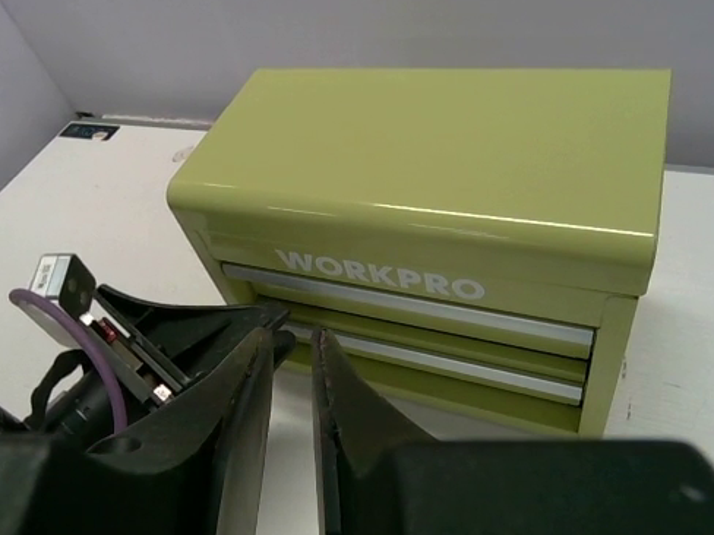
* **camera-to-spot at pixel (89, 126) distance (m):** 0.853
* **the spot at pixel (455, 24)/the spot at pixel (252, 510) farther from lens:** spot at pixel (455, 24)
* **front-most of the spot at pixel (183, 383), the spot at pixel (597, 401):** spot at pixel (183, 383)
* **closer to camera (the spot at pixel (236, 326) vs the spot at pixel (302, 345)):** spot at pixel (236, 326)
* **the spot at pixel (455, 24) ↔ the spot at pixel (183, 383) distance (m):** 0.444
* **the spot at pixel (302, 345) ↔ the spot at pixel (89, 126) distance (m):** 0.592
